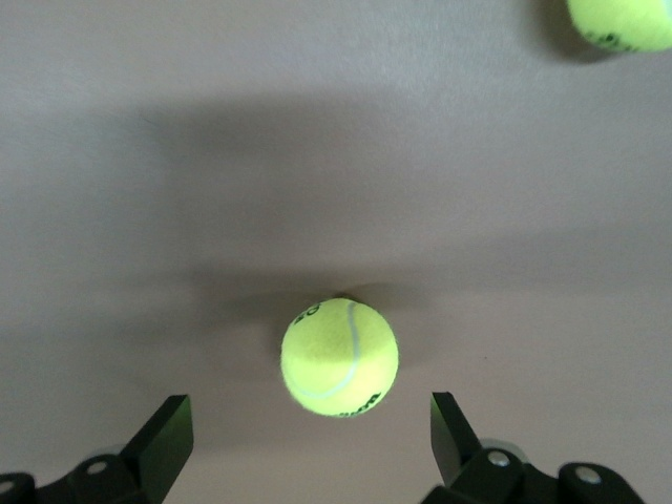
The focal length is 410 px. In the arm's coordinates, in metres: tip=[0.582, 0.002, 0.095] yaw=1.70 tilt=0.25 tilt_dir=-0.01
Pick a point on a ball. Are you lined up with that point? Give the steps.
Ball: at (340, 357)
Going straight down, the gripper lands at: (319, 333)
Gap right in the picture ≈ 0.011 m
Gap up in the picture ≈ -0.008 m
Picture right, in the arm's axes = (cos(yaw), sin(yaw)) = (cos(1.70), sin(1.70)) = (-0.129, 0.992)
Picture up, in the arm's axes = (-sin(yaw), cos(yaw)) = (-0.992, -0.129)
Move = gap right × picture right + gap up × picture up = 0.011 × (-0.129, 0.992) + (-0.008) × (-0.992, -0.129) = (0.007, 0.012) m
Goal = tip + move = (0.582, 0.002) + (0.007, 0.012) = (0.589, 0.014) m
Distance to move = √(0.007² + 0.012²) = 0.014 m
Lined up (within 0.02 m)? 0.014 < 0.02, so yes
